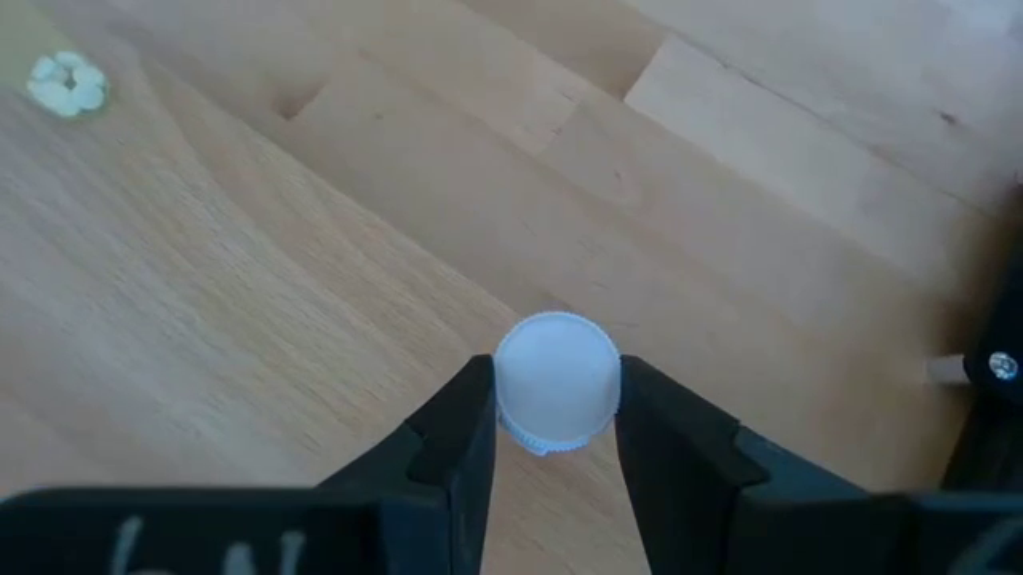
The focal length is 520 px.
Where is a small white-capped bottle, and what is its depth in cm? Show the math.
Position in the image: (555, 380)
Opposite edges: (553, 311), (563, 451)
Apparent size = √((563 - 553)² + (451 - 311)²) = 140 px
True size ≈ 2.7 cm
Depth = focal length · true size / apparent size = 520 · 2.7 / 140 = 10.0 cm
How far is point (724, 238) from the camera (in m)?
0.210
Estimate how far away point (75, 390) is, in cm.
14.9
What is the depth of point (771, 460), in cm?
6.0
